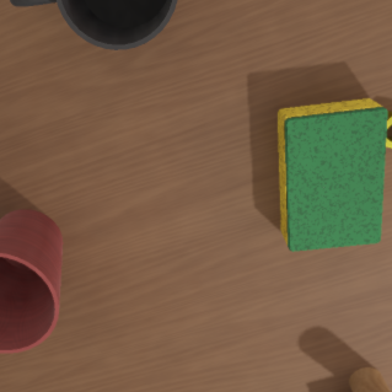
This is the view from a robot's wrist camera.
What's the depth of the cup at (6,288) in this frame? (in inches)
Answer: The camera is 17.3in from the cup at (6,288).
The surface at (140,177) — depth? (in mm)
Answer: Its depth is about 439mm.
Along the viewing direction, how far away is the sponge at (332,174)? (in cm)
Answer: Roughly 41.5cm from the viewpoint.
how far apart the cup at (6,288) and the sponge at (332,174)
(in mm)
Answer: I'd say 287mm.
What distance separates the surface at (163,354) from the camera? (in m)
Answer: The camera is 0.519m from the surface at (163,354).
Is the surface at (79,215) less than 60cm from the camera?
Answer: Yep.
